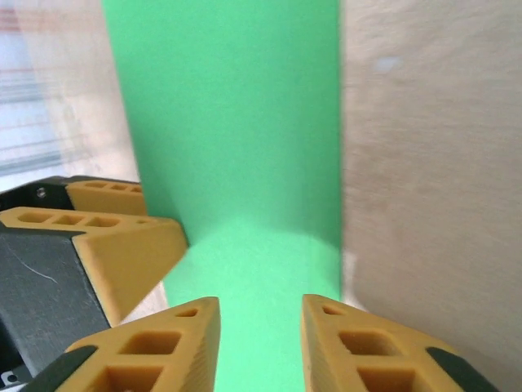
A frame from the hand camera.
so is the green paper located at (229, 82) left of the tool tip or what
Return a boolean.
true
In the wrist cam view, is the green paper up or down from where the gripper points, and by how much in cm? A rough figure will do. Number only. Positive means up.
6
In the direction the gripper is pointing, how far off is the green paper in cm? A rough figure will do. Number only.
4
